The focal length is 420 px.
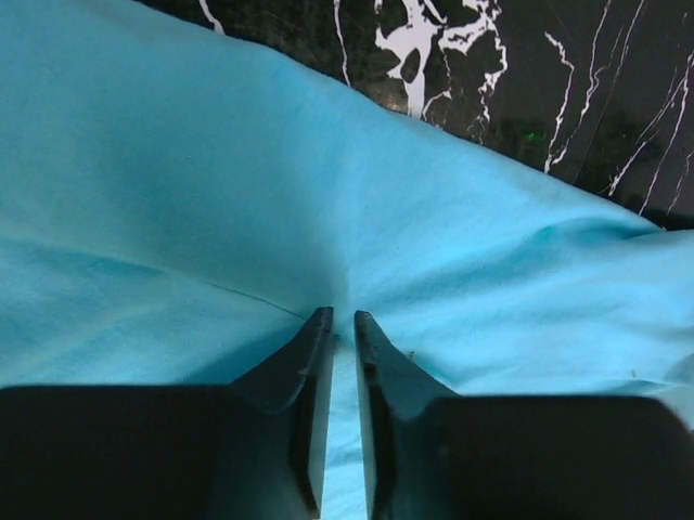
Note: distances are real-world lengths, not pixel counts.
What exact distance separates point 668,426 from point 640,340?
0.299 metres

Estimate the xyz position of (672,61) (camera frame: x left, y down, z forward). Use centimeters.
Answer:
(-13.6, -8.5, 17.6)

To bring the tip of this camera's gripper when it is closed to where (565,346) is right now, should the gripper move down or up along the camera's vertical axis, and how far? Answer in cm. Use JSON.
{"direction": "down", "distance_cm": 2.9}

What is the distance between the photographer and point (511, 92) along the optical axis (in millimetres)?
152

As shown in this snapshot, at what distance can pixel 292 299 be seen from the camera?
15.3cm

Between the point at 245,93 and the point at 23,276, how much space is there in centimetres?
8.0

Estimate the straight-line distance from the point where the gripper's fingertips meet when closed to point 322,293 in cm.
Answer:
1.4

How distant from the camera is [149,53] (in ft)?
0.334

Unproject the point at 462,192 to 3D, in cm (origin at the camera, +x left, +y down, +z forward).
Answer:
(-4.1, -2.6, 15.3)

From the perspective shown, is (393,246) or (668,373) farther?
(668,373)

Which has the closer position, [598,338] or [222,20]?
[222,20]

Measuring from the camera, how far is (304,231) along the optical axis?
144 mm

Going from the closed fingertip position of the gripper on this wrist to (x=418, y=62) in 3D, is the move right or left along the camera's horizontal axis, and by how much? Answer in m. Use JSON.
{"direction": "right", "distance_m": 0.024}

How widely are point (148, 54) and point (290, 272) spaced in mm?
77

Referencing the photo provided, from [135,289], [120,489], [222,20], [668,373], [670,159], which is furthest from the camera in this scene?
[668,373]

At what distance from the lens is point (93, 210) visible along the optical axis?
115 millimetres

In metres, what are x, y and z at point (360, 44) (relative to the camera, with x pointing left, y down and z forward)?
(-0.003, -0.064, 0.123)

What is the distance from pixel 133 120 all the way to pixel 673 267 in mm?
268

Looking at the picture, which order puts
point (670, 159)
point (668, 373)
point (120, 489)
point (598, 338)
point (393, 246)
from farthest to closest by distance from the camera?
1. point (668, 373)
2. point (598, 338)
3. point (670, 159)
4. point (393, 246)
5. point (120, 489)

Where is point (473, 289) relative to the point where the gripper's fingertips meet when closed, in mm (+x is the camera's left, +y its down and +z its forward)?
(-56, -8, 34)

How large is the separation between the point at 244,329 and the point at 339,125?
0.078m

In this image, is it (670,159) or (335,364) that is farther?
(670,159)

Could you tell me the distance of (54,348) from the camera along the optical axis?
12.8cm

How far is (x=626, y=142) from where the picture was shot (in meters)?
0.189

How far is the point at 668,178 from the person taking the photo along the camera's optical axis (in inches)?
8.42

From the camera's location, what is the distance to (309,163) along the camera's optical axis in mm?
132
